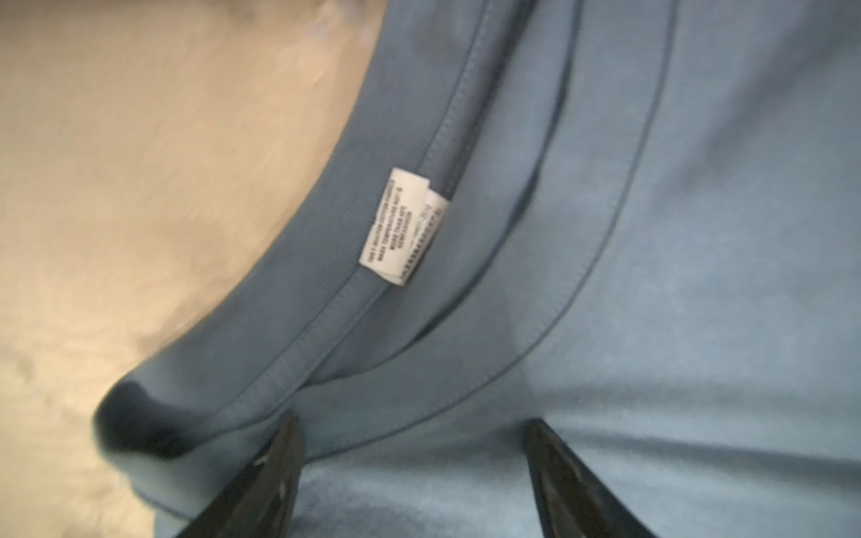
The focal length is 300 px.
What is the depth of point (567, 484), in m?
0.07
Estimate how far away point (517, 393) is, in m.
0.09
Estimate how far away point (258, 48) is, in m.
0.08
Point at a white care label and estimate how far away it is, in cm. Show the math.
Pixel: (402, 225)
Endpoints: (378, 275), (425, 178)
Size in the image = √((425 − 378)² + (275 − 178)²) = 108 px
Physical size ≈ 2.9 cm
Depth = focal length × physical size / size in the image = 300 × 2.9 / 108 = 8.1 cm
